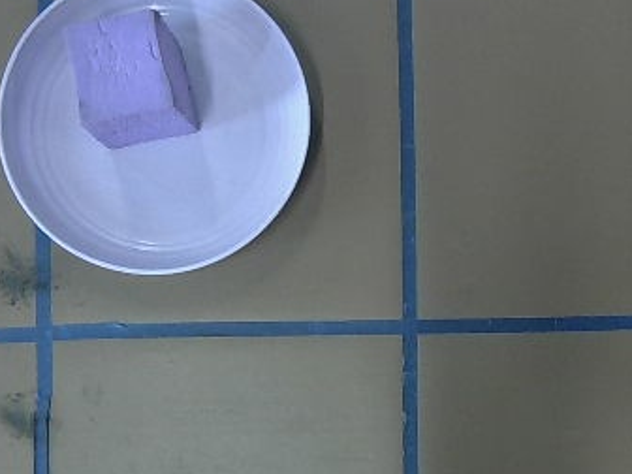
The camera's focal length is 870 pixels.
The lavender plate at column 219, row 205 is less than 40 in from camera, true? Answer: yes
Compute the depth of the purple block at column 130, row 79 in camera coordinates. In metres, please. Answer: Around 0.542 m.
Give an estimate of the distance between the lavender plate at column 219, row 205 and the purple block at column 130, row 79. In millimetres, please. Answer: It's about 98 mm.
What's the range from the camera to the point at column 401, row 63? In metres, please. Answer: Around 0.597 m.
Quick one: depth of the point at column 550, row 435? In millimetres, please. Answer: It's roughly 561 mm from the lens.
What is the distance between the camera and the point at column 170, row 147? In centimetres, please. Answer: 59.6 cm from the camera.
